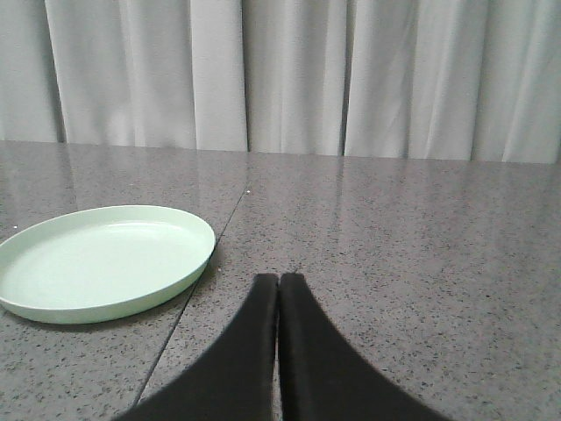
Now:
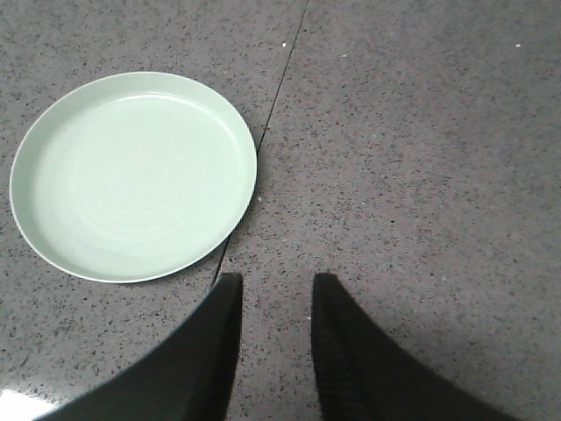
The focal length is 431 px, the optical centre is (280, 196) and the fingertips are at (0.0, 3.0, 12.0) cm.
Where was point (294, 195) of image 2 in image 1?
[251, 265]
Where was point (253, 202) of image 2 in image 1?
[214, 270]
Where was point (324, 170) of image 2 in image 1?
[275, 251]
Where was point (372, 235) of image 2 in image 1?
[324, 280]
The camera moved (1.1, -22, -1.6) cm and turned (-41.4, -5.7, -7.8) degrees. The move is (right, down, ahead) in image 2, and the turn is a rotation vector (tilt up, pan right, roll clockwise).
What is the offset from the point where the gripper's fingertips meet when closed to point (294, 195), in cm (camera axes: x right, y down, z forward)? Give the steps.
Match in image 1: (251, 265)
Lens distortion: small
With the camera's turn undone = (251, 265) rotated by (41.4, 5.7, 7.8) degrees = (309, -78)
Disparity in y = -78 − 195 = -273 px
Pixels from centre = -78 − 196 = -274 px
Depth = (focal length × move down − pixels from centre × move ahead) ÷ disparity = (431 × (-22) − (-274) × (-1.6)) ÷ (-273) = (-9482 − 438.4) ÷ (-273) = -9920.4 ÷ (-273) = 36.3 cm
Right of the camera = (x − centre x) × depth ÷ focal length = (294 − 280) × 36.3 ÷ 431 = 1.2 cm
Down from the camera = (y − centre y) × depth ÷ focal length = (195 − 196) × 36.3 ÷ 431 = -0.1 cm
From the fingertips = (right, down, depth) − fingertips = (1.2, -0.1, 36.3) − (0.0, 3.0, 12.0) = (1.2, -3.1, 24.3) cm
Between the fingers? no
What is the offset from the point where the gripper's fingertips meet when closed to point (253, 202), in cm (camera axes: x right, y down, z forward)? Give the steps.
Match in image 1: (214, 270)
Lens distortion: small
With the camera's turn undone = (214, 270) rotated by (41.4, 5.7, 7.8) degrees = (266, -77)
Disparity in y = -77 − 202 = -279 px
Pixels from centre = -77 − 196 = -273 px
Depth = (focal length × move down − pixels from centre × move ahead) ÷ disparity = (431 × (-22) − (-273) × (-1.6)) ÷ (-279) = (-9482 − 436.8) ÷ (-279) = -9918.8 ÷ (-279) = 35.6 cm
Right of the camera = (x − centre x) × depth ÷ focal length = (253 − 280) × 35.6 ÷ 431 = -2.2 cm
Down from the camera = (y − centre y) × depth ÷ focal length = (202 − 196) × 35.6 ÷ 431 = 0.5 cm
From the fingertips = (right, down, depth) − fingertips = (-2.2, 0.5, 35.6) − (0.0, 3.0, 12.0) = (-2.2, -2.5, 23.6) cm
Between the fingers? no
